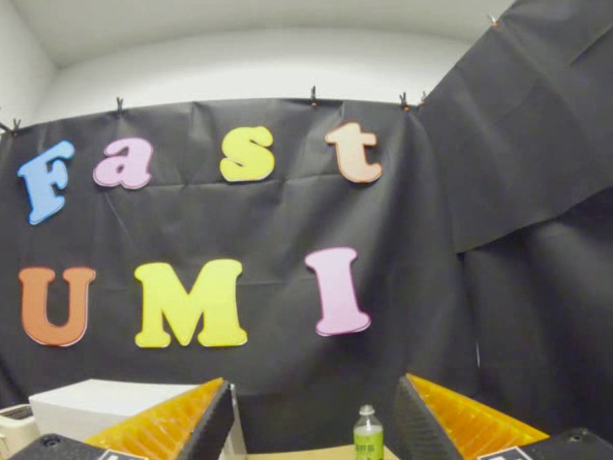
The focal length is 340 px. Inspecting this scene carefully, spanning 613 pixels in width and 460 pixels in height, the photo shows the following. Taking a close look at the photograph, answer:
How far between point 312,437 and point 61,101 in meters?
2.343

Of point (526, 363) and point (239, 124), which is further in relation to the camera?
point (239, 124)

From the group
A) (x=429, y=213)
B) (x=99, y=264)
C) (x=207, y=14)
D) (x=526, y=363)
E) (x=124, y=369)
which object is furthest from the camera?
(x=207, y=14)

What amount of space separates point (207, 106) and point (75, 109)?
3.322ft

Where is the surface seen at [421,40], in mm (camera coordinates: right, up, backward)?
(902, 1717, -2101)

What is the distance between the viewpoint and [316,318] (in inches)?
37.38

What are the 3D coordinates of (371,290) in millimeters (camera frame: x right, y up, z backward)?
(204, -214, -1002)

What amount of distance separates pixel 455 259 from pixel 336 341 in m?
0.504

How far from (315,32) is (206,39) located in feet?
2.509

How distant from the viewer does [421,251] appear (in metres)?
1.052

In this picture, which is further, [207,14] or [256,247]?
[207,14]

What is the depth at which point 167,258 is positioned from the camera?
3.261 feet

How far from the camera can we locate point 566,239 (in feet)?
1.946

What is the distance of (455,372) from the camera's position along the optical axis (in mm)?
886

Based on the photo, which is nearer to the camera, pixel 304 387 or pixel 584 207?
pixel 584 207

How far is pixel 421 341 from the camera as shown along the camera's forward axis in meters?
0.935

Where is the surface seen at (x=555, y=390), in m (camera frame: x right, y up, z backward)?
(0.628, -0.438, -0.551)

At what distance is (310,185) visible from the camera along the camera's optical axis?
3.703 feet

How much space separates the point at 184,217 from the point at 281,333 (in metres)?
0.529

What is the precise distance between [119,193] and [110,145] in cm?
24.9

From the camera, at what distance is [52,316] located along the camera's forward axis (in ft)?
2.630

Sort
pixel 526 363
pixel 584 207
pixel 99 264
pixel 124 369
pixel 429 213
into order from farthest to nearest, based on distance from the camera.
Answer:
pixel 429 213, pixel 99 264, pixel 124 369, pixel 526 363, pixel 584 207

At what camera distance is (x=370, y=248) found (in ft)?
3.421
